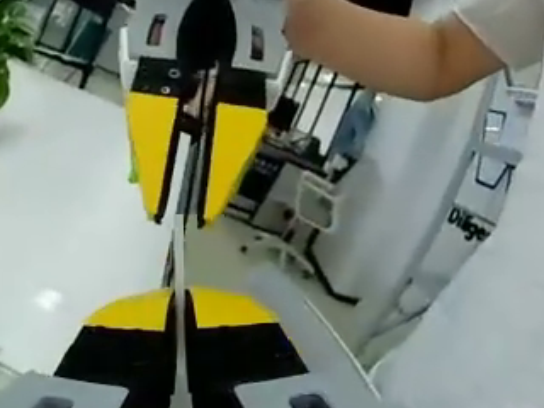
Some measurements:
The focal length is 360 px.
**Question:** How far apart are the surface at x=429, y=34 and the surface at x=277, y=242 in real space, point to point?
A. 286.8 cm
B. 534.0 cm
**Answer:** A.

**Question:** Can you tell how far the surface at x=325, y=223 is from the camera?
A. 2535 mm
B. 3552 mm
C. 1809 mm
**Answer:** A.

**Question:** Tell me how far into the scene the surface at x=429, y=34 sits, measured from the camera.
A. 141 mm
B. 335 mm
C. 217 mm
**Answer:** B.

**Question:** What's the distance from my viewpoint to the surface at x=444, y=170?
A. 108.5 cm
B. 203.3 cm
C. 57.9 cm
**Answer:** B.

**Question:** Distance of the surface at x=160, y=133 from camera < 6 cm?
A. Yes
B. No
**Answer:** B.

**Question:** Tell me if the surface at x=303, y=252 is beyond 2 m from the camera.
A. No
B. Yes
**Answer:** B.

